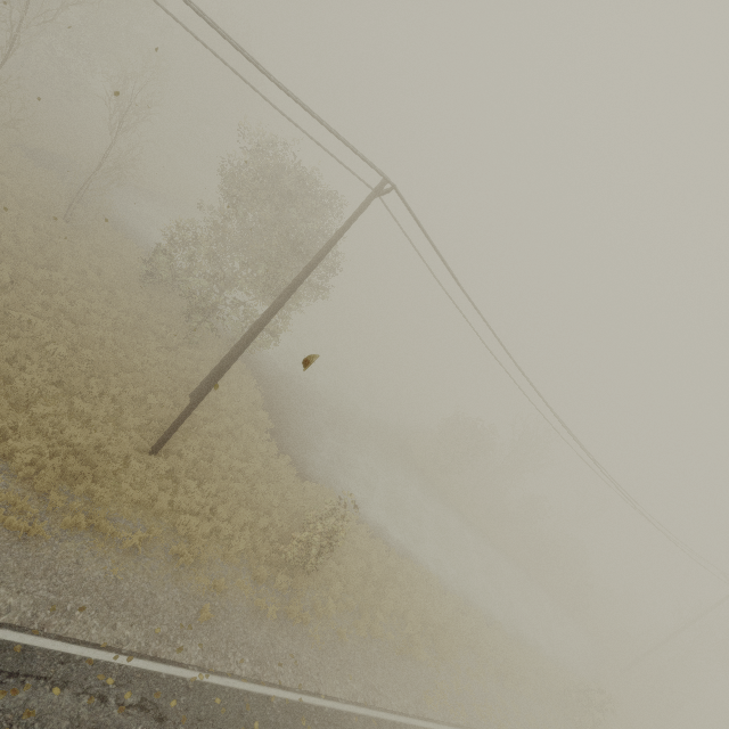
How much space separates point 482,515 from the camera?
114ft

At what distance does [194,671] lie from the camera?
909cm

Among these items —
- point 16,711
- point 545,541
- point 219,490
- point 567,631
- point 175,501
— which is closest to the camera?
point 16,711

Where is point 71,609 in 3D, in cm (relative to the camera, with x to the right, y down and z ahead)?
(-673, 563, 837)

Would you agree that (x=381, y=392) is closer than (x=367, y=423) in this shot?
No

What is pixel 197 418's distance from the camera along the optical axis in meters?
15.6

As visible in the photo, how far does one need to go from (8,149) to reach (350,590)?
2988 centimetres

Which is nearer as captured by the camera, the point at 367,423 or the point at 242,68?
the point at 367,423

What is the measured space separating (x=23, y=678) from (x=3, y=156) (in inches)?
1022

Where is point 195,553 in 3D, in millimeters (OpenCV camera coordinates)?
(-5076, 5657, 10938)

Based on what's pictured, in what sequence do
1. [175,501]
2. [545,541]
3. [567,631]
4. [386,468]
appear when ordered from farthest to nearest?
[545,541] > [567,631] > [386,468] > [175,501]

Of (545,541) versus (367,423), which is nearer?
(367,423)

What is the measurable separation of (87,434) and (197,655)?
7206 millimetres

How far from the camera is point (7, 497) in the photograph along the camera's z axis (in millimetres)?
8938

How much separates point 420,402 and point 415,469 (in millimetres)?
23983

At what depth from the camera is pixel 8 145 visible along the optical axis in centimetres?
2147

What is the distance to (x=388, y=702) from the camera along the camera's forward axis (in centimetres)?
1262
